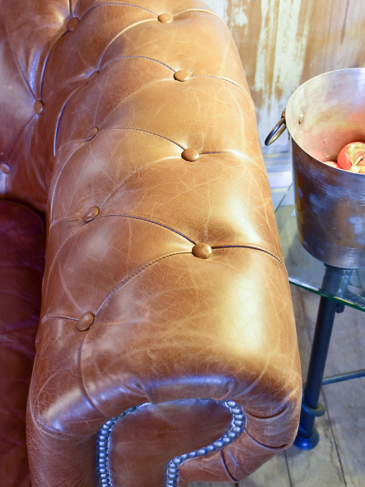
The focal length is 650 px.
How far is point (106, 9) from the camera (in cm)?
91.4
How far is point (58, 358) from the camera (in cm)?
69.0
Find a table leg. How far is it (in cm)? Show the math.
Pixel: (320, 356)
Endpoints: (303, 448), (336, 268)
Size in the image = sqrt((336 - 303)**2 + (448 - 268)**2) = 183 px
Real size ~ 29.7 cm
Depth = focal length * real size / size in the image = 650 * 29.7 / 183 = 105.5 cm
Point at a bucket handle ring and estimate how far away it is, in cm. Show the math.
Pixel: (277, 130)
Endpoints: (267, 145), (285, 108)
Size in the image = sqrt((285 - 267)**2 + (145 - 108)**2) = 41 px
Real size ~ 5.6 cm
Depth = focal length * real size / size in the image = 650 * 5.6 / 41 = 88.8 cm
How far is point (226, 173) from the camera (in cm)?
75.5
